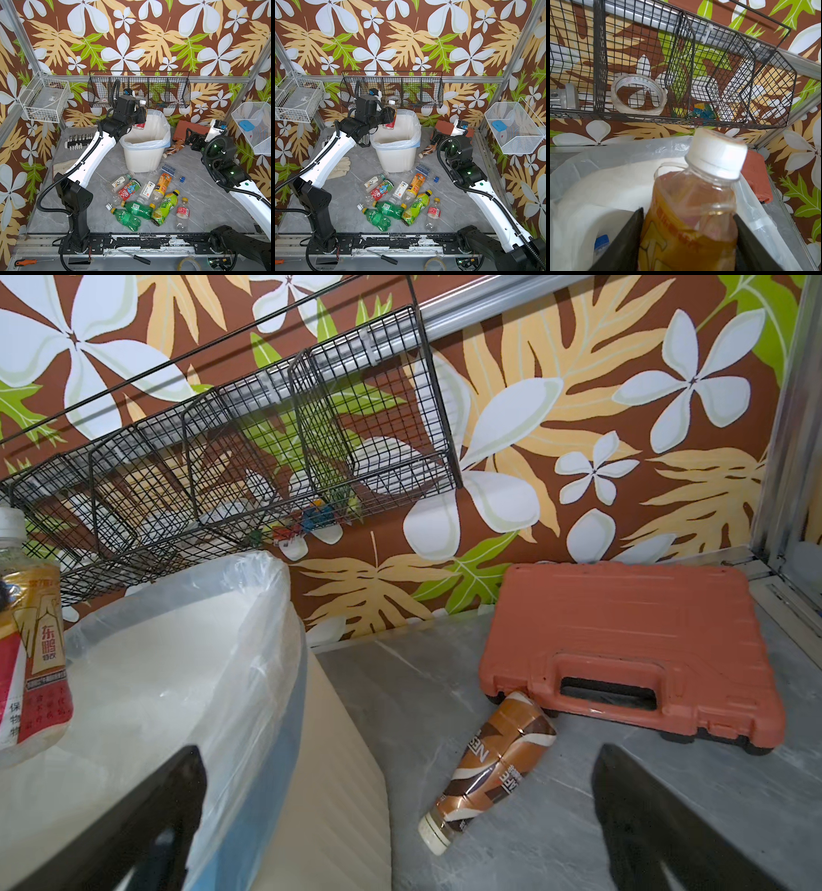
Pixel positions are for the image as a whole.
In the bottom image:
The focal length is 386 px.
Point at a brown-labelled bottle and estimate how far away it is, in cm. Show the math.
Location: (490, 763)
Edges: (427, 846), (540, 708)
Size in pixels = √((540 − 427)² + (846 − 708)²) = 178 px
True size ≈ 16.7 cm
Distance = focal length × true size ÷ size in pixels = 386 × 16.7 ÷ 178 = 36.2 cm
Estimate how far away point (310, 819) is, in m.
0.252
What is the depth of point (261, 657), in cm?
21.8
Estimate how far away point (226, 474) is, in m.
0.505
